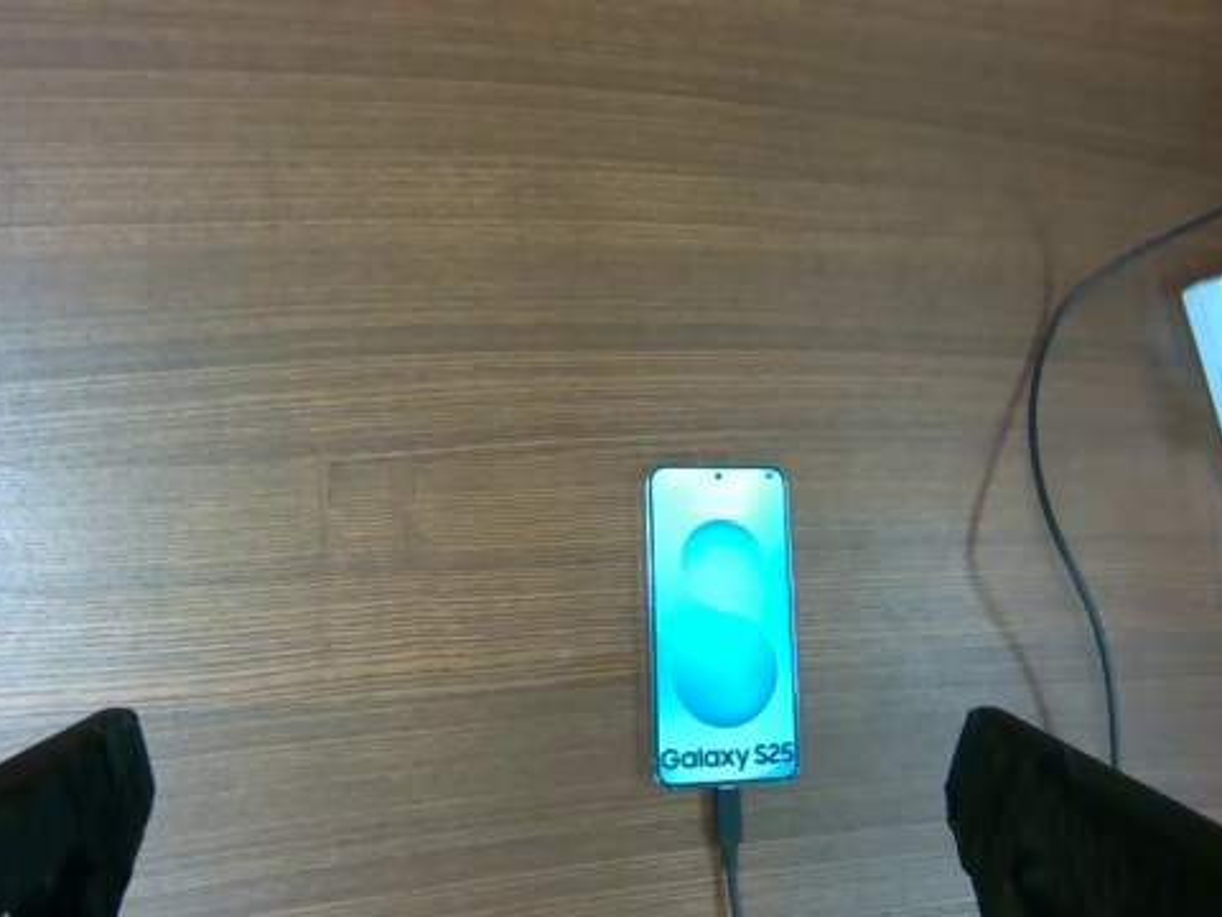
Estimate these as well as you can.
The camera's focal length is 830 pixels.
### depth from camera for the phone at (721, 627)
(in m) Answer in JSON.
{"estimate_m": 0.384}

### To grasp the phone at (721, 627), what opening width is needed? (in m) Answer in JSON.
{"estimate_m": 0.069}

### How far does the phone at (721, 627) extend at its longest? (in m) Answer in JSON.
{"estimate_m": 0.144}

